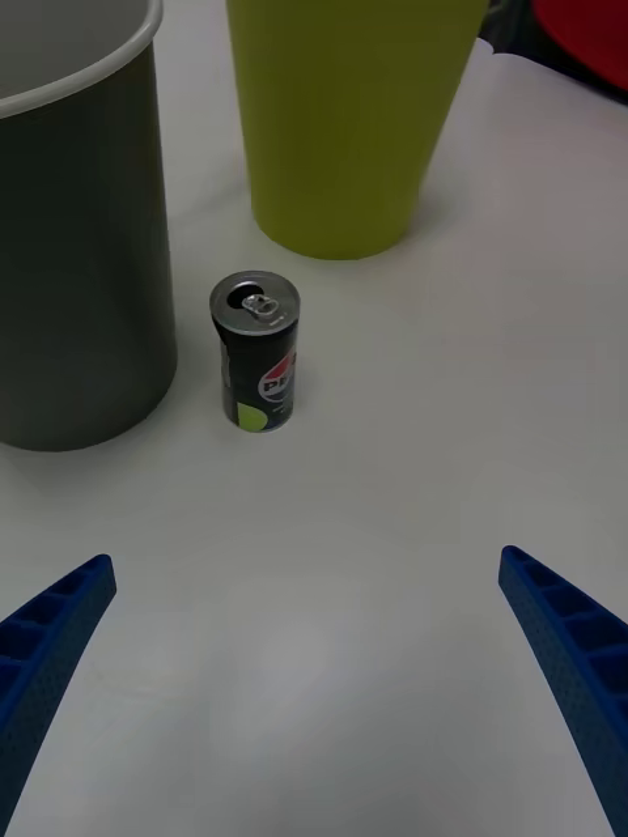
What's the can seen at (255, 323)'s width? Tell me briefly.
Looks like 1.7 inches.
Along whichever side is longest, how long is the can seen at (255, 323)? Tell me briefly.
About 4.3 inches, I think.
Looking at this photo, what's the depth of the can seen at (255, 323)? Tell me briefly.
Approximately 11.5 inches.
